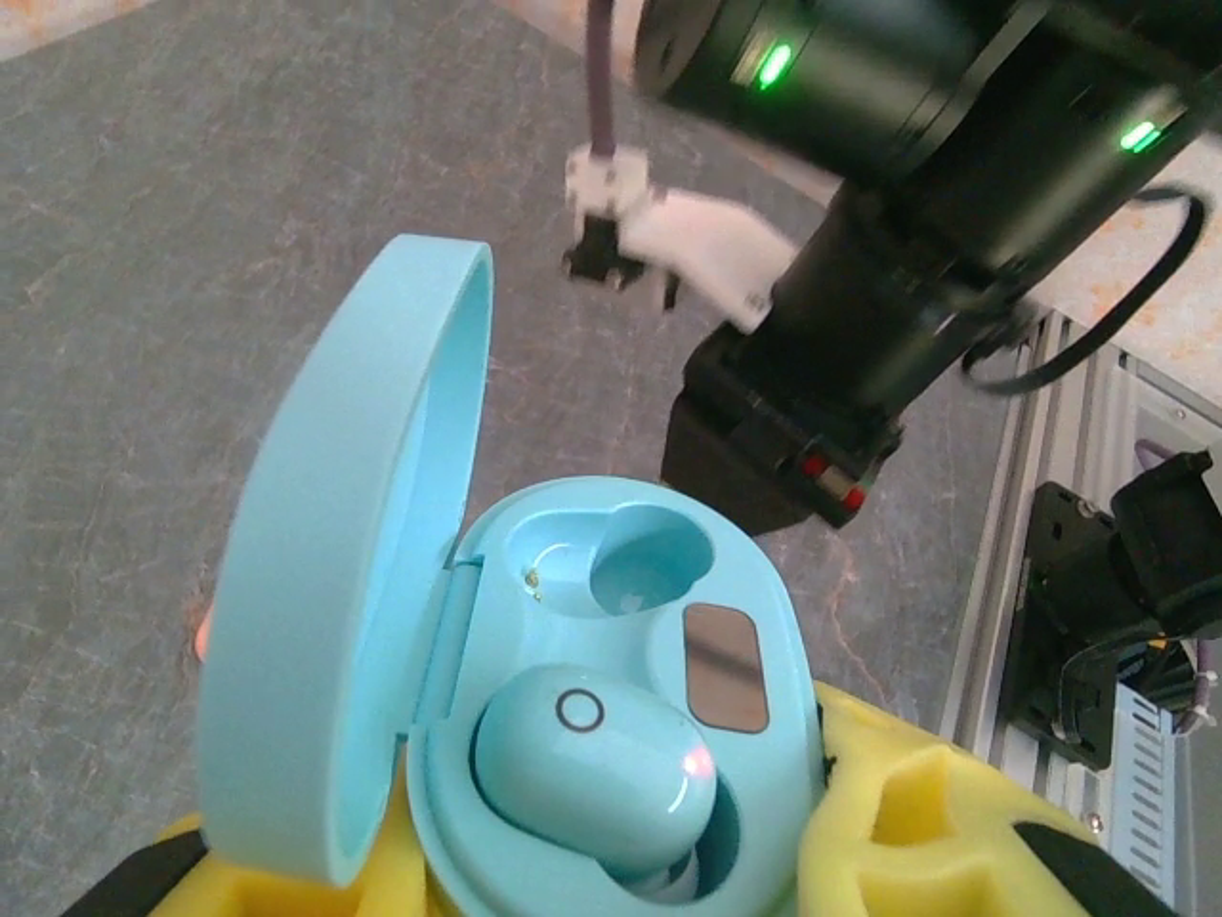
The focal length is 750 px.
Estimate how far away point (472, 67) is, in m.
0.612
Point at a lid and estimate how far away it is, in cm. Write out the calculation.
Position in the image: (413, 306)
Edges: (262, 867), (416, 238)
Size in pixels = √((416 − 262)² + (867 − 238)²) = 648 px
Physical size ≈ 5.3 cm
Distance = focal length × physical size / size in pixels = 750 × 5.3 / 648 = 6.1 cm
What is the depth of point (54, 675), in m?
0.314
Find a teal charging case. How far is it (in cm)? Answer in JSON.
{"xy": [562, 577], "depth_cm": 9.2}
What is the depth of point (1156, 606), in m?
0.412
